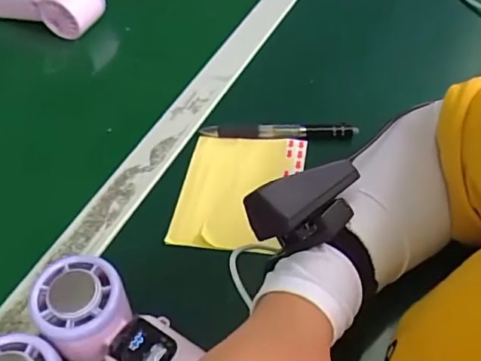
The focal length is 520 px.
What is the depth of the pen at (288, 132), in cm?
46.9
